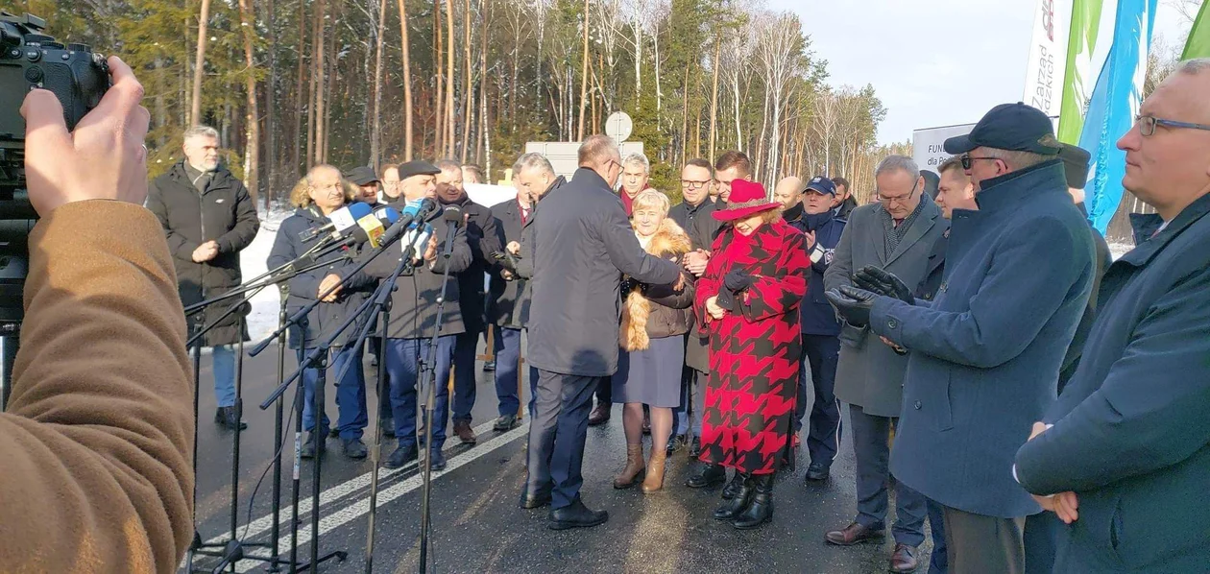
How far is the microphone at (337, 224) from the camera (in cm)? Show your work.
Opposite edges: (304, 231), (379, 232)
Actual size parallel to the image plane ≈ 31.2 cm
Size in pixels = √((379 − 304)² + (232 − 231)²) = 75 px
Focal length ≈ 730 px
Distance = focal length × actual size / size in pixels = 730 × 31.2 / 75 = 303.7 cm
